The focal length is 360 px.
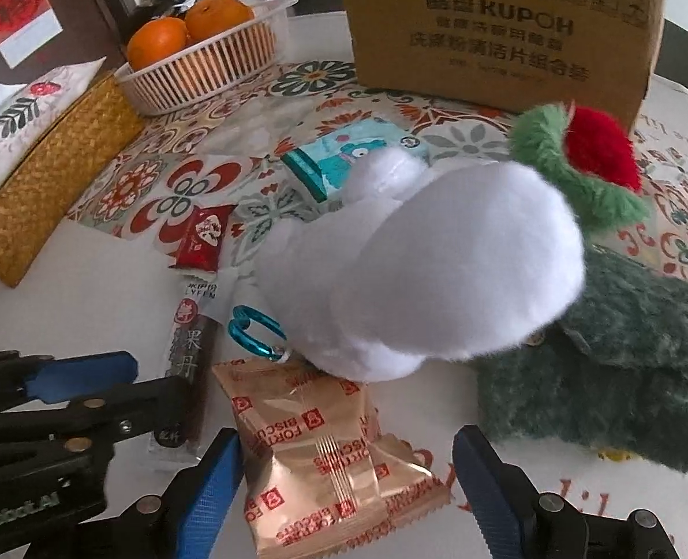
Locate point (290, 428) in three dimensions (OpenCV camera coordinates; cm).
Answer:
(-1.6, 4.4, 9.9)

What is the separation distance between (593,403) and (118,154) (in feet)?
1.560

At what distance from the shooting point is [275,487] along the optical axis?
0.292 feet

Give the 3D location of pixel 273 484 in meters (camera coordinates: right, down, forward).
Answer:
(-0.021, 0.059, 0.089)

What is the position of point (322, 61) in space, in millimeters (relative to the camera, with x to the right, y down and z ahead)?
(-25, -260, 363)

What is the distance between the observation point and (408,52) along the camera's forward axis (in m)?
0.240

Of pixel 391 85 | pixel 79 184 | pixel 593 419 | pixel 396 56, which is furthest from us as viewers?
pixel 79 184

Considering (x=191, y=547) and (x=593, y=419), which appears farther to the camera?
(x=593, y=419)

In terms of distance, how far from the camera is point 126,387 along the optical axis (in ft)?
0.337

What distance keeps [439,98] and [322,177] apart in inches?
6.30

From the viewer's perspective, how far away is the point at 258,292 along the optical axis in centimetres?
18.0

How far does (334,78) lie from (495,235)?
337mm

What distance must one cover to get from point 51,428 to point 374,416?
101 millimetres

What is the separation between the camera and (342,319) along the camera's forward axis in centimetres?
8.2

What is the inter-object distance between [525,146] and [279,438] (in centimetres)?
15.5

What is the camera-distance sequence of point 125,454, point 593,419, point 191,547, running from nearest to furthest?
point 191,547 → point 593,419 → point 125,454

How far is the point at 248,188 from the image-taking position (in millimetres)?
233

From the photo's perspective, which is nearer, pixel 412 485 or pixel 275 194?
pixel 412 485

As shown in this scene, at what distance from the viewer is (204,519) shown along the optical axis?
6.9 centimetres

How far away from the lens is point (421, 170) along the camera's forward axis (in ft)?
0.396

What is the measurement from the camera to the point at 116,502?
0.414ft

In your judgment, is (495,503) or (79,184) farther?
(79,184)

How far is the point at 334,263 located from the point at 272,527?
0.079 meters
